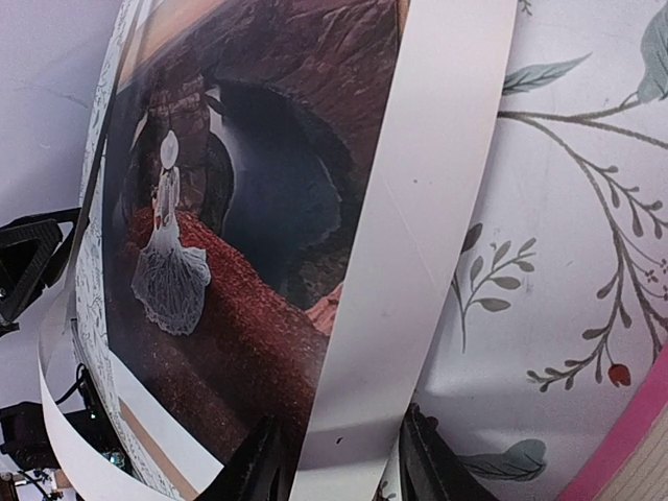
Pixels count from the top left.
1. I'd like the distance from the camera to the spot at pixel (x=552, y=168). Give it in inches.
2.7 inches
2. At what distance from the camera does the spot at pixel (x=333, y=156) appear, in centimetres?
10.6 centimetres
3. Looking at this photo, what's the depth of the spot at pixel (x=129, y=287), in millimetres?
234 millimetres
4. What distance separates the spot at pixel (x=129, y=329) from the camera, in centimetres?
24.3 centimetres
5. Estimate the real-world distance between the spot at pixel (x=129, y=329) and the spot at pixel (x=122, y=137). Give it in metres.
0.155 metres
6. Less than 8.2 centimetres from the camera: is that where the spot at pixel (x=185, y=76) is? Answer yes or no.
No
